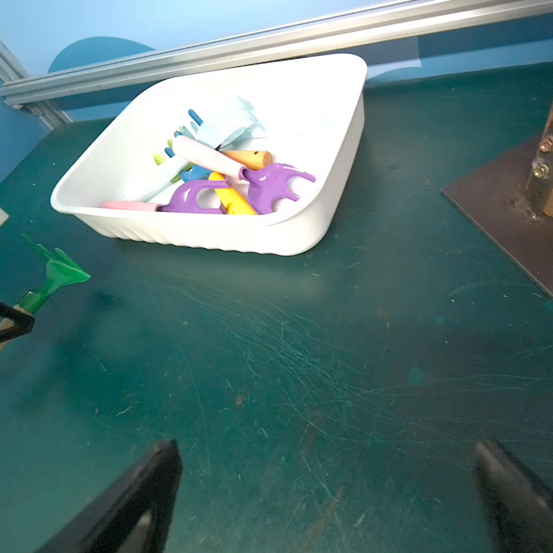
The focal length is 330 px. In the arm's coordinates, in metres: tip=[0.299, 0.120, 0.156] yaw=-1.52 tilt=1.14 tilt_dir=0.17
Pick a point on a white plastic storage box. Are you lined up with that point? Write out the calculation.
White plastic storage box: at (305, 94)
Spot straight below the gripper: (378, 515)
Gap right in the image ≈ -0.044 m
Gap up in the image ≈ 0.426 m
Image right, in the arm's axes = (cos(yaw), sin(yaw)) = (cos(-1.52), sin(-1.52)) = (0.051, -0.999)
Image up, in the arm's axes = (-sin(yaw), cos(yaw)) = (0.999, 0.051)
Move = gap right × image right + gap up × image up = -0.044 × (0.051, -0.999) + 0.426 × (0.999, 0.051) = (0.423, 0.066) m
Target = tip + move = (0.299, 0.120) + (0.423, 0.066) = (0.722, 0.186) m
Distance to move = √(0.423² + 0.066²) = 0.428 m
Lined up (within 0.02 m)? 0.428 ≥ 0.02, so no
